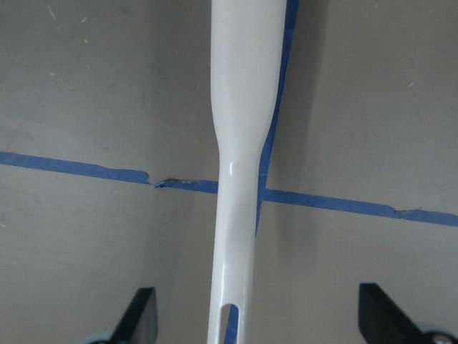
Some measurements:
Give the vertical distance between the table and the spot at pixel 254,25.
Its height is 4.8 centimeters.
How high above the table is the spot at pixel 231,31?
It's 5.1 centimeters up.
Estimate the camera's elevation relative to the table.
The camera is at 23.9 centimeters.
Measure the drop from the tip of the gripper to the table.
The drop is 10.2 centimeters.
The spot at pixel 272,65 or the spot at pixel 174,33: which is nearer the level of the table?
It's the spot at pixel 174,33.
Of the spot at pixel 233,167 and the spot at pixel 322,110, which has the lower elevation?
The spot at pixel 322,110 is lower.
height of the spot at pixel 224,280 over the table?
It's 7.6 centimeters up.
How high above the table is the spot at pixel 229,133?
It's 5.3 centimeters up.
